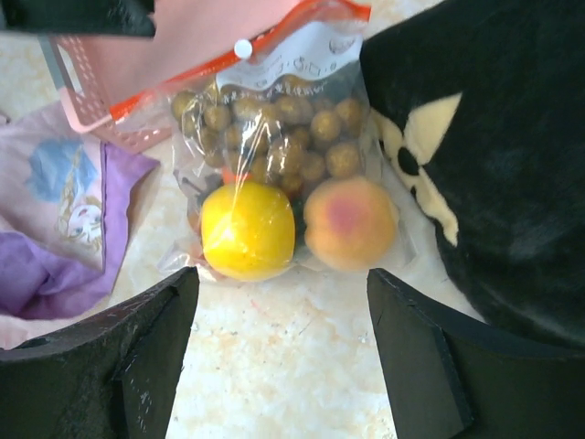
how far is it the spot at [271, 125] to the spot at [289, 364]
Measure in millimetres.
228

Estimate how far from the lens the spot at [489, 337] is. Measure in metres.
0.074

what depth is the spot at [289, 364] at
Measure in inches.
13.7

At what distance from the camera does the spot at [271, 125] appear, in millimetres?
254

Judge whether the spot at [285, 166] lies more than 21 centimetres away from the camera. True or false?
True.

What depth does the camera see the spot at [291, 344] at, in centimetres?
35.3

